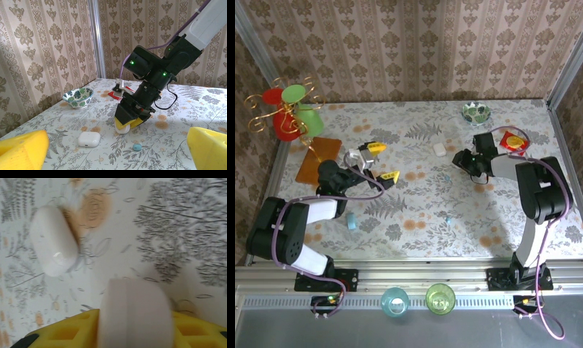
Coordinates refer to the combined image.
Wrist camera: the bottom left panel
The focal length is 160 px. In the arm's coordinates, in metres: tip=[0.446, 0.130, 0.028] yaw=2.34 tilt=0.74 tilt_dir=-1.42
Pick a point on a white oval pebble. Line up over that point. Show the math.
White oval pebble: at (54, 241)
Going straight down, the gripper lands at: (139, 310)
Error right in the image ≈ -0.063 m
Error up in the image ≈ 0.048 m
Image right, in the arm's axes = (cos(yaw), sin(yaw)) = (cos(2.34), sin(2.34)) = (-0.696, 0.718)
Image up, in the arm's axes = (-sin(yaw), cos(yaw)) = (-0.718, -0.696)
Move = error right * image right + error up * image up = -0.063 * (-0.696, 0.718) + 0.048 * (-0.718, -0.696) = (0.009, -0.079) m
Goal = tip + move = (0.446, 0.130) + (0.009, -0.079) = (0.455, 0.051) m
Distance to move = sqrt(0.009^2 + (-0.079)^2) = 0.080 m
Already lined up (within 0.02 m)? 0.080 >= 0.02, so no
